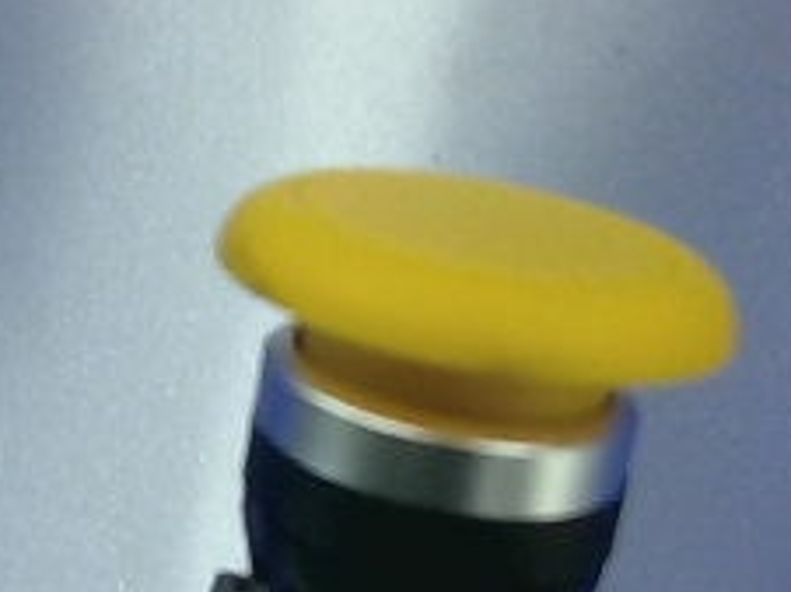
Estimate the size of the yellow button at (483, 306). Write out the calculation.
Physical size ≈ 4.2 cm
Edge pixels: (235, 273), (731, 340)
Size in the image = √((731 - 235)² + (340 - 273)²) = 501 px
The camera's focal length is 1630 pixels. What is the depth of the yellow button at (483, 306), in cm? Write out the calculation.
Distance from the camera = focal length · physical size / size in the image = 1630 · 4.2 / 501 = 13.7 cm
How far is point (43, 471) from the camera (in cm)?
25.5
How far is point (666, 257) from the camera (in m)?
0.140
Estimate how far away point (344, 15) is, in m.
0.236
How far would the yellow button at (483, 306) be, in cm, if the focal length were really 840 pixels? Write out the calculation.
Distance from the camera = focal length · physical size / size in the image = 840 · 4.2 / 501 = 7.0 cm
